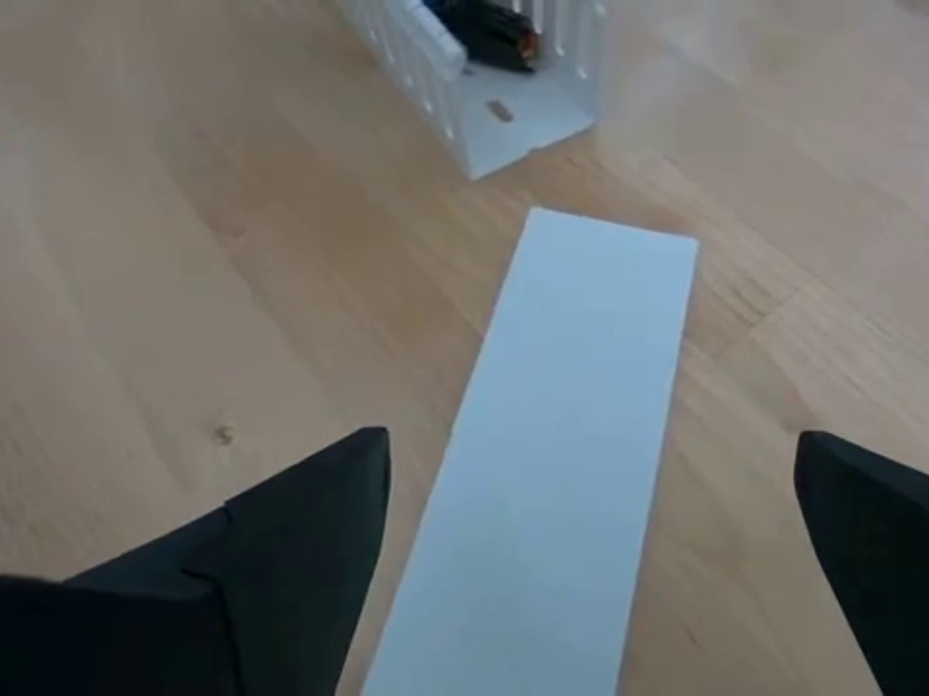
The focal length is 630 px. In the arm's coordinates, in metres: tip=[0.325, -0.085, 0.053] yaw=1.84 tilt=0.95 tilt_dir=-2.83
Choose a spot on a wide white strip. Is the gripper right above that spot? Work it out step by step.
Wide white strip: at (513, 598)
Going straight down, the gripper lands at: (583, 545)
Offset right in the image ~ -0.017 m
Offset up in the image ~ -0.012 m
Image right, in the arm's axes = (cos(yaw), sin(yaw)) = (cos(1.84), sin(1.84)) = (-0.266, 0.964)
Image up, in the arm's axes = (-sin(yaw), cos(yaw)) = (-0.964, -0.266)
Move = offset right * image right + offset up * image up = -0.017 * (-0.266, 0.964) + (-0.012) * (-0.964, -0.266) = (0.016, -0.013) m
New position = tip + move = (0.325, -0.085) + (0.016, -0.013) = (0.341, -0.098) m
Length of the move = sqrt(0.016**2 + (-0.013)**2) = 0.021 m
Lined up (within 0.02 m)? 0.021 >= 0.02, so no
